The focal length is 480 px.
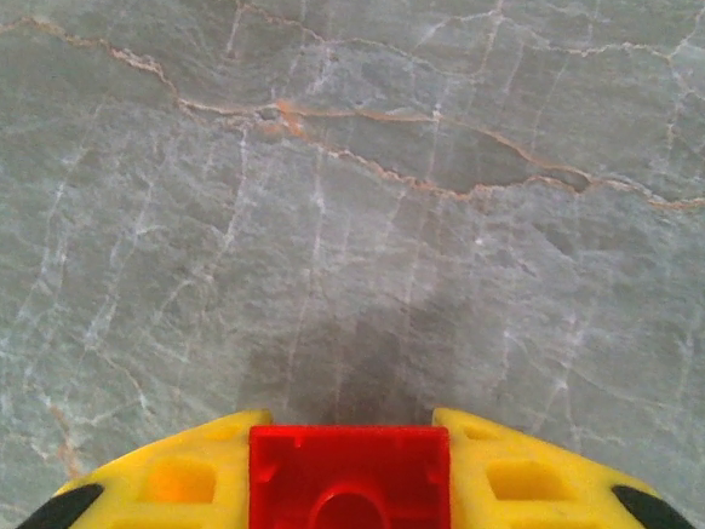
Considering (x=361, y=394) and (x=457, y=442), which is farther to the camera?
(x=361, y=394)

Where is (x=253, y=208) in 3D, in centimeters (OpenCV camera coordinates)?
(-2.3, -1.3, 10.8)

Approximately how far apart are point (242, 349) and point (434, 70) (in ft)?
0.256

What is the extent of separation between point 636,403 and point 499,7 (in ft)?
0.311

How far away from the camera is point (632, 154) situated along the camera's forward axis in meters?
0.104

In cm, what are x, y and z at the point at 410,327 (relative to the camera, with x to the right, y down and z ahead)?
(1.2, 1.3, 10.1)

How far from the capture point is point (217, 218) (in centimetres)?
10.9

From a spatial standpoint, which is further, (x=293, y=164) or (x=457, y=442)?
(x=293, y=164)

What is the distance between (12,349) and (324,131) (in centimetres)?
8.6

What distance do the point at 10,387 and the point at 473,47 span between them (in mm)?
131

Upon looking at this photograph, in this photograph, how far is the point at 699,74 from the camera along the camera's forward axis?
0.106 meters

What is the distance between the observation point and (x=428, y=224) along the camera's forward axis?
10.5 cm

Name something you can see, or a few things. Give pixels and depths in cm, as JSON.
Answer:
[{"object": "red lego", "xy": [349, 486], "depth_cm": 6.6}]

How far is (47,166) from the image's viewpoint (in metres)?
0.114

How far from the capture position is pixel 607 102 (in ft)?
0.350

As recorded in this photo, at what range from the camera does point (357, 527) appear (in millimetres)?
67

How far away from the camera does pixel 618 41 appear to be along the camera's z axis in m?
0.109

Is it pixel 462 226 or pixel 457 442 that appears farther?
pixel 462 226
